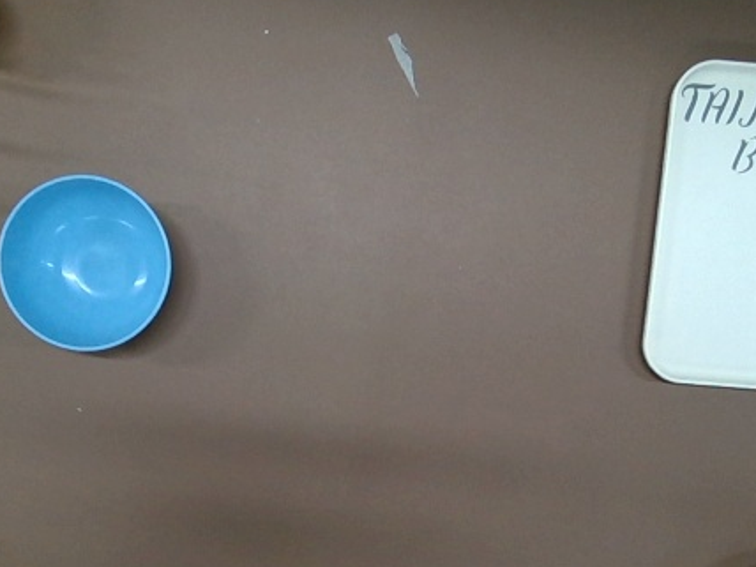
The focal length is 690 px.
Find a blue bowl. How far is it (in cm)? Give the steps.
Pixel: (82, 246)
Endpoints: (83, 175), (83, 350)
Apparent span = 350 - 175 = 175 px
Real span ~ 13.5 cm
Depth = focal length * real span / apparent span = 690 * 13.5 / 175 = 53.2 cm
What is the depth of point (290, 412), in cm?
58.0
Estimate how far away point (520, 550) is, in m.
0.586
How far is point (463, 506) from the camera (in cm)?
58.4
